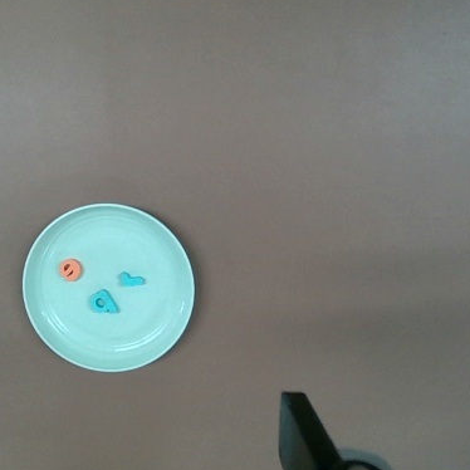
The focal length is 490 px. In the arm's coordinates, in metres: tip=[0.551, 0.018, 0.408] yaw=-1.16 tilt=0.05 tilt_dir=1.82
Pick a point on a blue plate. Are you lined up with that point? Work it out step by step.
Blue plate: at (111, 321)
Going straight down, the gripper lands at: (178, 242)
Error right in the picture ≈ -0.082 m
Error up in the picture ≈ -0.098 m
Picture right, in the arm's axes = (cos(yaw), sin(yaw)) = (cos(-1.16), sin(-1.16)) = (0.399, -0.917)
Picture up, in the arm's axes = (-sin(yaw), cos(yaw)) = (0.917, 0.399)
Move = error right × picture right + error up × picture up = -0.082 × (0.399, -0.917) + (-0.098) × (0.917, 0.399) = (-0.123, 0.036) m
New position = tip + move = (0.551, 0.018) + (-0.123, 0.036) = (0.428, 0.054) m
Distance to move = √((-0.123)² + 0.036²) = 0.128 m
Lined up (within 0.02 m)? 0.128 ≥ 0.02, so no
